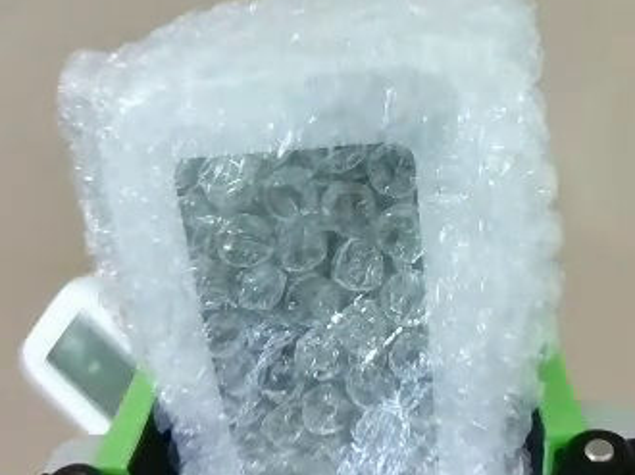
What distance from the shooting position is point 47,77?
352mm

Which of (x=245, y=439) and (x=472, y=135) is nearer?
(x=472, y=135)

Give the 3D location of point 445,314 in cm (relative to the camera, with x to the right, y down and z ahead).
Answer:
(2.0, 1.2, 10.9)

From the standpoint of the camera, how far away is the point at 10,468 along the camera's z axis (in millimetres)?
419

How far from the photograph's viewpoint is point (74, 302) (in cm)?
32.4

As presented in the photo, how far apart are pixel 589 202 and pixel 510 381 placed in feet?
0.738

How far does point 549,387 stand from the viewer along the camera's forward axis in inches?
4.62

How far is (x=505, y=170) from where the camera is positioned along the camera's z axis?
0.100 meters

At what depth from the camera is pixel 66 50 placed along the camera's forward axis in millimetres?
346

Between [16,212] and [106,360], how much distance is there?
0.110m

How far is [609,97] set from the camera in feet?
0.983

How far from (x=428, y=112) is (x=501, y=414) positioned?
0.054m

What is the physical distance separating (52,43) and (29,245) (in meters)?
0.114

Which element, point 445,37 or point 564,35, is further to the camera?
point 564,35

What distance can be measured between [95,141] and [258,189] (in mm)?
29

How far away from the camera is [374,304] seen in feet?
0.364

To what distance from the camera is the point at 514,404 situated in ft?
0.375

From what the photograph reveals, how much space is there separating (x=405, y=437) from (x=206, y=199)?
0.053 metres

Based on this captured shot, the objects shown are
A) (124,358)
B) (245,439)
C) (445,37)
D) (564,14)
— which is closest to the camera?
(445,37)

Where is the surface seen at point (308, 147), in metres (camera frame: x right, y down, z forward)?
(-0.001, -0.013, 0.104)

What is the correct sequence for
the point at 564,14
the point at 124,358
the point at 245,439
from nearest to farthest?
the point at 245,439 → the point at 564,14 → the point at 124,358

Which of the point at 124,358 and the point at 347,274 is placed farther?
the point at 124,358

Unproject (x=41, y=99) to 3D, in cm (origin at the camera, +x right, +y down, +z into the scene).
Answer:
(-15.1, -7.3, 35.5)
